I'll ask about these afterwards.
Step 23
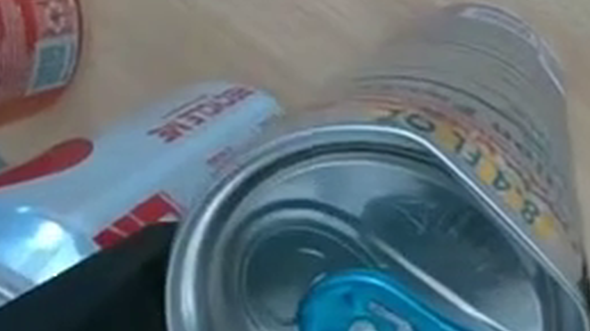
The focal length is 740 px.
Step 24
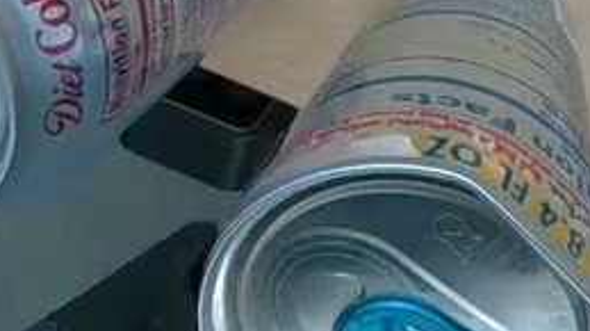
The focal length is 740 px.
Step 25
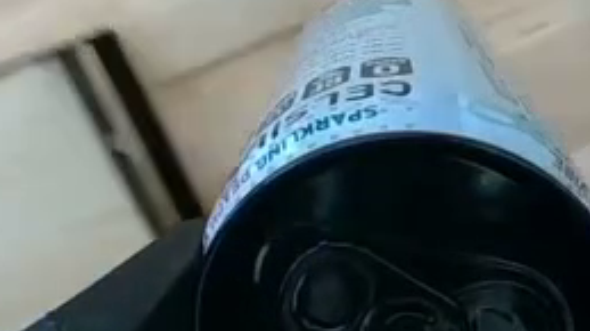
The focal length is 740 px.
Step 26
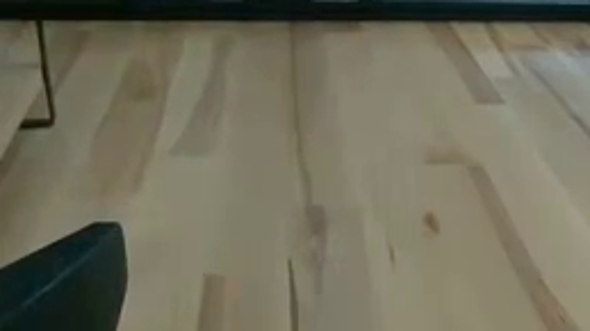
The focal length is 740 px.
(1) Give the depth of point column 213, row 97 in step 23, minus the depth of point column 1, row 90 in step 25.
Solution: -3.8 cm
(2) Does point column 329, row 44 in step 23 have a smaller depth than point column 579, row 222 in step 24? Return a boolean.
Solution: False
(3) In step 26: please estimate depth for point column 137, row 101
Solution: 58.0 cm
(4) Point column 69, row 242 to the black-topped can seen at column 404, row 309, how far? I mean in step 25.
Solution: 19.1 cm
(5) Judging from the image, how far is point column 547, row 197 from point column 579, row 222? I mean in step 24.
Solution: 0.5 cm
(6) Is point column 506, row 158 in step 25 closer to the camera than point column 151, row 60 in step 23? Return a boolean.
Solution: True
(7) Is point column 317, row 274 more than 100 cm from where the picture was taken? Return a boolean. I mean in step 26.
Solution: False
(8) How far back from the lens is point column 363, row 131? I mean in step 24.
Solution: 9.1 cm
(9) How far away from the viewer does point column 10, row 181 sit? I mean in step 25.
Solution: 25.6 cm
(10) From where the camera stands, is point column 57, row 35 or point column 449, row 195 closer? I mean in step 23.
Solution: Point column 449, row 195
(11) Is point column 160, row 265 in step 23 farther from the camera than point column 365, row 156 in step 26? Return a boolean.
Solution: False
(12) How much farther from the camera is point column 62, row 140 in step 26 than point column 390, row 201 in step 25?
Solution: 43.0 cm
